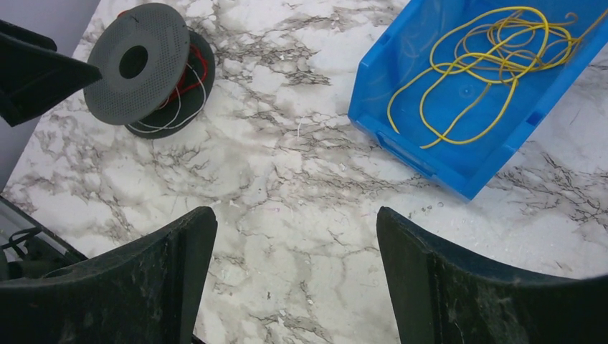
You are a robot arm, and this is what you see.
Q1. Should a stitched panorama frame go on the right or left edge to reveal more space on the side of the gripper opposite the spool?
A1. right

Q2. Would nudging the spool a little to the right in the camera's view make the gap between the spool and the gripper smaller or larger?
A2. smaller

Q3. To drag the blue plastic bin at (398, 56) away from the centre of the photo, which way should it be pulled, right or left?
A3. right

